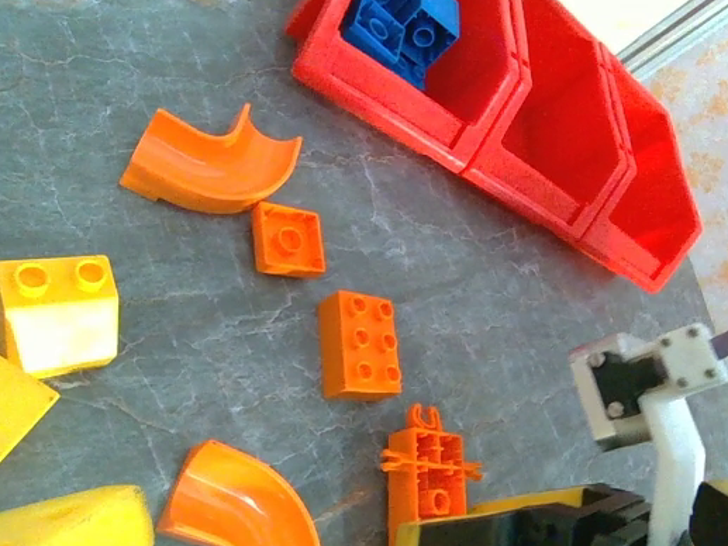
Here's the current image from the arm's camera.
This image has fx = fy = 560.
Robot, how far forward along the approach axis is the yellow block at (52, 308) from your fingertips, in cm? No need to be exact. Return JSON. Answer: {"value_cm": 8}
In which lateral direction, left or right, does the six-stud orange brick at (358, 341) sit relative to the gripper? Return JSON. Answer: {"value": "left"}
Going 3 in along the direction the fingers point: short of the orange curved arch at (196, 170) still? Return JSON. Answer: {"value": true}
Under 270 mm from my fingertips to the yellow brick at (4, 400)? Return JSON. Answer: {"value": true}
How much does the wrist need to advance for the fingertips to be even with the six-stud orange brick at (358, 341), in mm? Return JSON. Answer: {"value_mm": 149}
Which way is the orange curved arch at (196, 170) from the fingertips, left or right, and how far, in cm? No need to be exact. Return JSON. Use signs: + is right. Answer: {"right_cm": -10}
